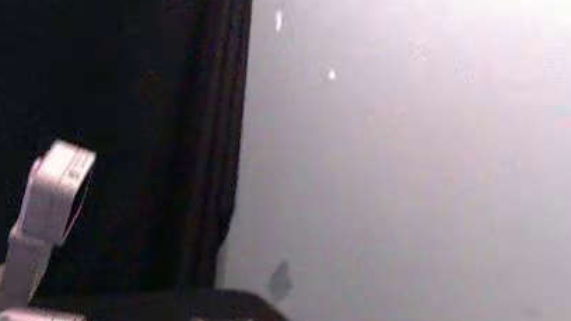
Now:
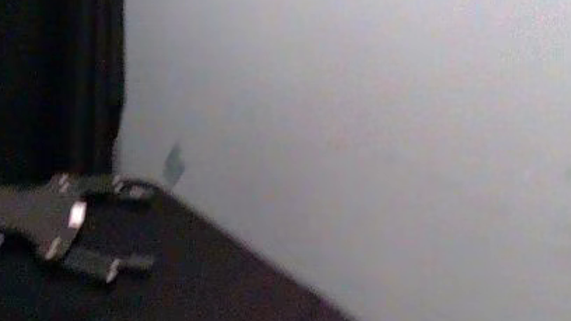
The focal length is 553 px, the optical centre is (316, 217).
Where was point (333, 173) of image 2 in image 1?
[460, 315]
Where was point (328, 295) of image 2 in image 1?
out of view
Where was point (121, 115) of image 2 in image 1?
[228, 226]
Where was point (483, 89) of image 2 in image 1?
out of view
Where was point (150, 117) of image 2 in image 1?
[258, 231]
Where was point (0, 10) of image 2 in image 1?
[131, 127]
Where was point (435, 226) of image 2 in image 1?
out of view
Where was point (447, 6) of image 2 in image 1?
out of view
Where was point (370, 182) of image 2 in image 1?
out of view
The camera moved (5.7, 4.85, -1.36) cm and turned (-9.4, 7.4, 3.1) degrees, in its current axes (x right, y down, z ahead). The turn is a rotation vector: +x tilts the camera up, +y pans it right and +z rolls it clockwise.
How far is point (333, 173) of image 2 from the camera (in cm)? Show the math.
Match in image 1: (460, 315)
Lens distortion: small
Without the rotation = (460, 315) rotated by (9.4, -7.4, -3.1) degrees = (387, 216)
Parallax in x = 387 − 333 = 54 px
Pixels from centre = 387 − 316 = 71 px
Depth = (focal length × move right − pixels from centre × move ahead) ÷ parallax = (553 × 5.7 − 71 × (-1.36)) ÷ 54 = (3152.1 − (-96.56)) ÷ 54 = 3248.66 ÷ 54 = 60.2 cm
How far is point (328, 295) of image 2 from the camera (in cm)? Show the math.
Match in image 1: out of view, so can't triangulate
Depth by eye ≈ 63.4 cm
